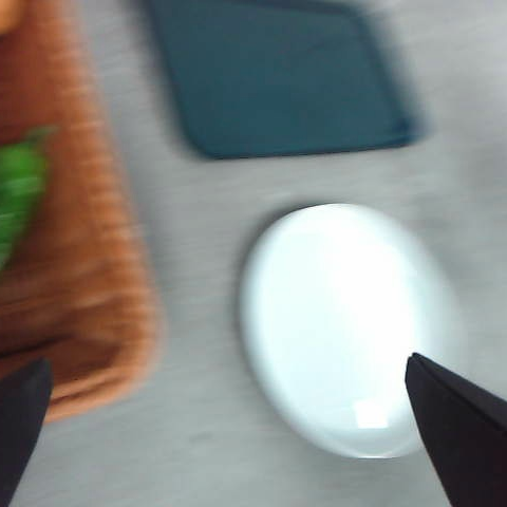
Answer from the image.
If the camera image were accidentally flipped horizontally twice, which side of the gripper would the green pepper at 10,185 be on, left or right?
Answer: left
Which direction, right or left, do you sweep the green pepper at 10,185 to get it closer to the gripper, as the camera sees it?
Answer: right
